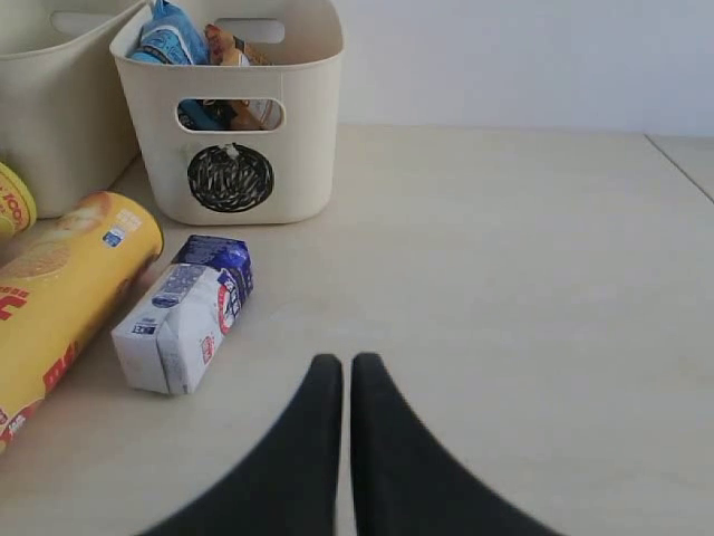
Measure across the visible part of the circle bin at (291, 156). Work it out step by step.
Physical size ≈ 15.8 cm
Opposite edges: (131, 112), (337, 112)
Size in the image = 337 − 131 = 206 px
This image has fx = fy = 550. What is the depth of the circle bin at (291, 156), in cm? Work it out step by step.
Depth = focal length × physical size ÷ size in the image = 550 × 15.8 ÷ 206 = 42.2 cm
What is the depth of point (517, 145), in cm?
63.6
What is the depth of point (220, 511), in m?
0.063
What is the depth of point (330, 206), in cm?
51.6
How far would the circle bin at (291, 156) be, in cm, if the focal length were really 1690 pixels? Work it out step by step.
Depth = focal length × physical size ÷ size in the image = 1690 × 15.8 ÷ 206 = 129.6 cm
